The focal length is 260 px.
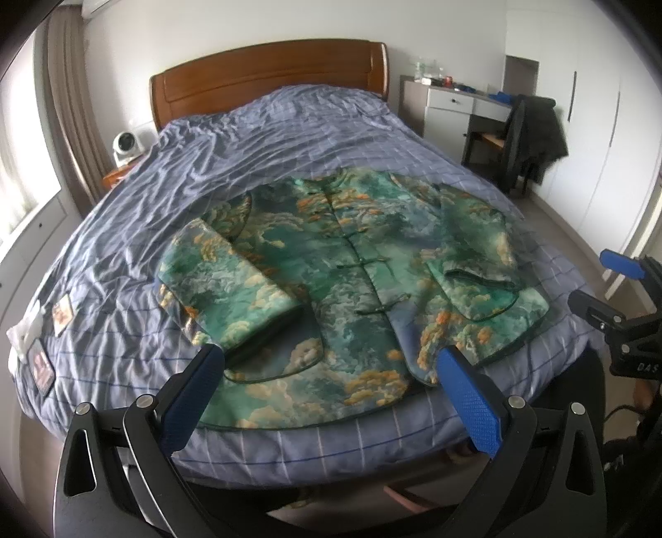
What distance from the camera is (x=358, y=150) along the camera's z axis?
2.987ft

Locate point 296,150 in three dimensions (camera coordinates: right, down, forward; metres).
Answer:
(-0.135, -0.491, 0.922)

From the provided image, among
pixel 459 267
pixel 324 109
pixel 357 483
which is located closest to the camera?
pixel 459 267

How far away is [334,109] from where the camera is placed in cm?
134.5

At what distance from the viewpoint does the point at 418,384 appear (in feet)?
0.992

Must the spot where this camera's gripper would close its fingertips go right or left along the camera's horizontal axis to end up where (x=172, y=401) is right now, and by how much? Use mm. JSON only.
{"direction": "left", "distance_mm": 56}

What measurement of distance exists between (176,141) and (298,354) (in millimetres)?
1538

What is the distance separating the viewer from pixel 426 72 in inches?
63.04

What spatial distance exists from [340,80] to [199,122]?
42.53 inches

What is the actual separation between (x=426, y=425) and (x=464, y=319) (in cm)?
16.0

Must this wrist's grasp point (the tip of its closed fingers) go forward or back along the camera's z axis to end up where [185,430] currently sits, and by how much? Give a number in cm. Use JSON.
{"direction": "back", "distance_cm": 6.0}

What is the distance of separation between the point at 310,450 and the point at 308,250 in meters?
0.323

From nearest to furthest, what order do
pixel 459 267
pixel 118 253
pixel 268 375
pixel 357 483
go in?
pixel 268 375, pixel 459 267, pixel 118 253, pixel 357 483

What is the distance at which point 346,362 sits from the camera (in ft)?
1.007

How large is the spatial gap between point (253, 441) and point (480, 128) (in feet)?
8.828

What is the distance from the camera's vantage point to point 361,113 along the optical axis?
133.5cm

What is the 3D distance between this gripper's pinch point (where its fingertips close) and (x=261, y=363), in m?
0.208

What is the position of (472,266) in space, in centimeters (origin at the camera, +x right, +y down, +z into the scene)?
(23.5, -1.5, 38.1)

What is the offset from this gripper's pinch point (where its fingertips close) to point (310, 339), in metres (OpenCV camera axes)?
(-0.026, 0.049, 0.196)

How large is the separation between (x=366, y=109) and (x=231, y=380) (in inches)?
62.95

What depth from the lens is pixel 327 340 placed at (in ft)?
1.080

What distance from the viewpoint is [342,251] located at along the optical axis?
17.80 inches

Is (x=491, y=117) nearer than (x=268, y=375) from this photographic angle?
No

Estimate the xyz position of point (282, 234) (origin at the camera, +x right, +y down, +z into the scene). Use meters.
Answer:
(-0.097, -0.083, 0.506)

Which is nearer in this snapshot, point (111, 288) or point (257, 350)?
point (257, 350)

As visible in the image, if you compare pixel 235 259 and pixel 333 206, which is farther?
pixel 333 206

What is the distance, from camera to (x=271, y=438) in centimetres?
27.6
